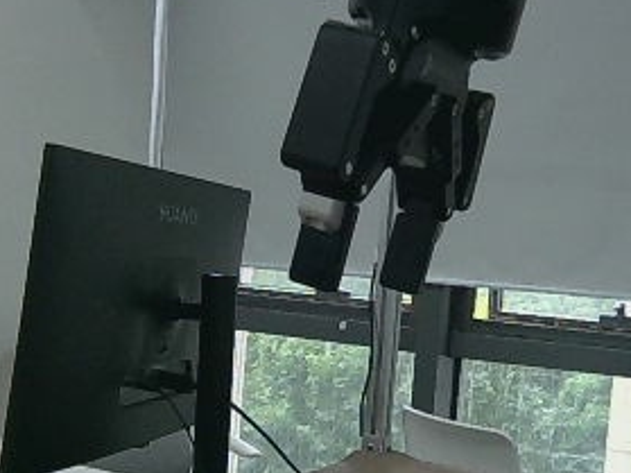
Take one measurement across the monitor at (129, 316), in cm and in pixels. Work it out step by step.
Actual size ≈ 31.2 cm
Endpoints: (114, 452), (147, 167)
Apparent size = √((147 - 114)² + (452 - 167)²) = 287 px
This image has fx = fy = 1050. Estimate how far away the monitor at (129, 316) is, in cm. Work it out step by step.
Depth = focal length · actual size / apparent size = 1050 · 31.2 / 287 = 114.1 cm
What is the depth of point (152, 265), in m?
1.170
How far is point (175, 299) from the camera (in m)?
1.231
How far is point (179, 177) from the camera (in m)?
1.212
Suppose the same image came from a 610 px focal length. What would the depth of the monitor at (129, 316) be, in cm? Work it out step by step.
Depth = focal length · actual size / apparent size = 610 · 31.2 / 287 = 66.3 cm
